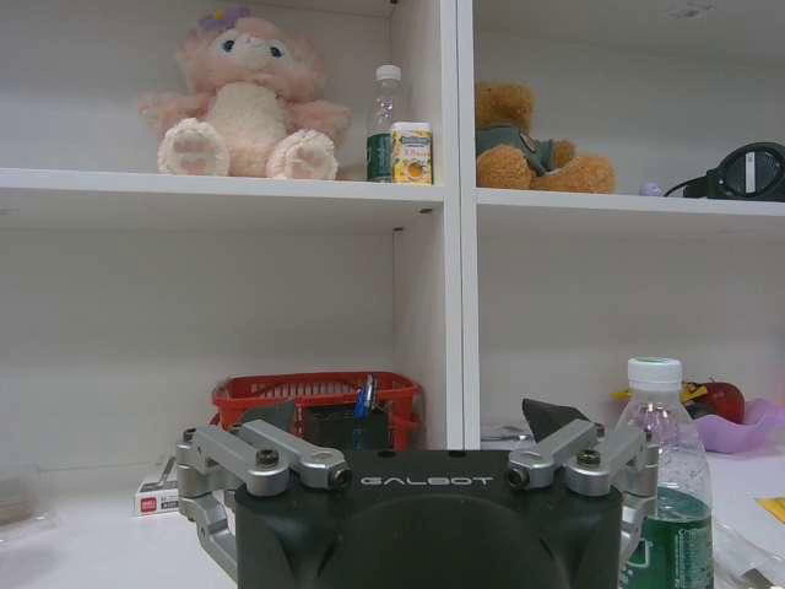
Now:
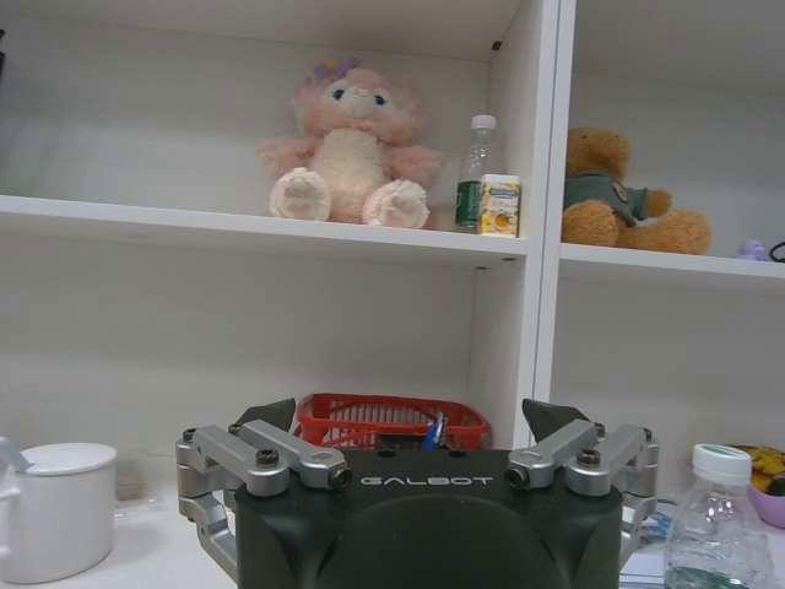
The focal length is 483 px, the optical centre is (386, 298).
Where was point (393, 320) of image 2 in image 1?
[311, 292]
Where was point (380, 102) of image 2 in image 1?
[277, 54]
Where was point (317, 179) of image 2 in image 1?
[210, 130]
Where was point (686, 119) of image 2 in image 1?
[580, 75]
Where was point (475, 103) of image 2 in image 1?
[377, 57]
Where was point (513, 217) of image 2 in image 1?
[426, 166]
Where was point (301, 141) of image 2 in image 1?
[190, 98]
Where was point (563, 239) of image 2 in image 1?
[479, 186]
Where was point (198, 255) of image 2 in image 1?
[80, 237]
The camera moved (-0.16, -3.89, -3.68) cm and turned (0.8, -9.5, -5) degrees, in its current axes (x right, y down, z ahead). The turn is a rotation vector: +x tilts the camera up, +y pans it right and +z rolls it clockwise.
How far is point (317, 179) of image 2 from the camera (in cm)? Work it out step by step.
Same point in image 1: (210, 130)
Lens distortion: small
Without the rotation = (210, 130) rotated by (-0.8, 9.5, 5) degrees = (311, 134)
Parallax in y = 134 - 179 = -45 px
Pixels from centre = 134 - 298 = -164 px
Depth = (focal length × move down - pixels from centre × move ahead) / parallax = (483 × (-3.89) - (-164) × (-3.68)) / (-45) = (-1878.87 - 603.52) / (-45) = -2482.39 / (-45) = 55.2 cm
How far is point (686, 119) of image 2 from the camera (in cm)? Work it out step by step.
Same point in image 1: (580, 75)
Lens distortion: small
Without the rotation = (580, 75) rotated by (-0.8, 9.5, 5) degrees = (700, 86)
Parallax in y = 86 - 119 = -33 px
Pixels from centre = 86 - 298 = -212 px
Depth = (focal length × move down - pixels from centre × move ahead) / parallax = (483 × (-3.89) - (-212) × (-3.68)) / (-33) = (-1878.87 - 780.16) / (-33) = -2659.03 / (-33) = 80.6 cm
